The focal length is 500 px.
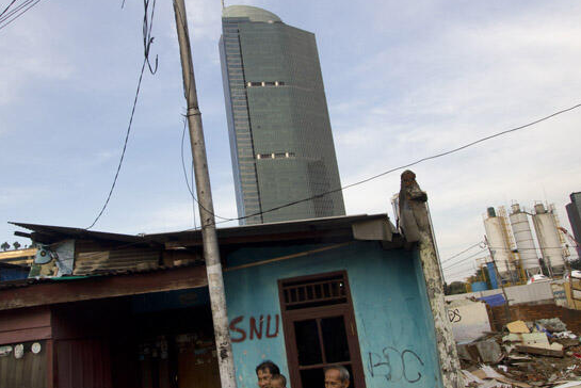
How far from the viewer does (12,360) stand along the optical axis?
6.79 metres

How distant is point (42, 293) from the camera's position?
21.3ft

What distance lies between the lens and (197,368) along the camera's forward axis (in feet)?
27.4

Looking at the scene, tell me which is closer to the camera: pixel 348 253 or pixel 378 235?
pixel 378 235

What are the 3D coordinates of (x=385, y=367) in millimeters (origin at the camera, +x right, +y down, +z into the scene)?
(1125, 2094, 6046)

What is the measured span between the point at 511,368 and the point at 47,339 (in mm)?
10480

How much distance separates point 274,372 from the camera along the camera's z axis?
202 inches

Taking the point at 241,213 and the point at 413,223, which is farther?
the point at 241,213

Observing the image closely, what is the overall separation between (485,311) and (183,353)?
15.9m

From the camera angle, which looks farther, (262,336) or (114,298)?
(114,298)

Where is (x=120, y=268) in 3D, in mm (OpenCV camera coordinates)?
(-2997, 1309, 8552)

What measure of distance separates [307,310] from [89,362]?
12.0 ft

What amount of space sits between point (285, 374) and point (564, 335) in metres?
13.2

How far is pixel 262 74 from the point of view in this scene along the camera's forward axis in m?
79.7

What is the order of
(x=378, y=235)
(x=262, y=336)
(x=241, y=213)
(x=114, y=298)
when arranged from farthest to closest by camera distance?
(x=241, y=213), (x=114, y=298), (x=262, y=336), (x=378, y=235)

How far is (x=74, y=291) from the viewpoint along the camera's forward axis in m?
6.42

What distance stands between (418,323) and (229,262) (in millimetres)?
2508

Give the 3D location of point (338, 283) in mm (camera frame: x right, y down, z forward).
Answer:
(593, 1142, 6374)

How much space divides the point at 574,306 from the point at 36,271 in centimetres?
2726

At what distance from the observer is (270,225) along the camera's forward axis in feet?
18.4

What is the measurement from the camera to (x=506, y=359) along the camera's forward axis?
41.1ft

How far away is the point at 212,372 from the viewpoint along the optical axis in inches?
326

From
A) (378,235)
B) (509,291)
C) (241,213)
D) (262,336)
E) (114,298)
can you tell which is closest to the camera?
(378,235)
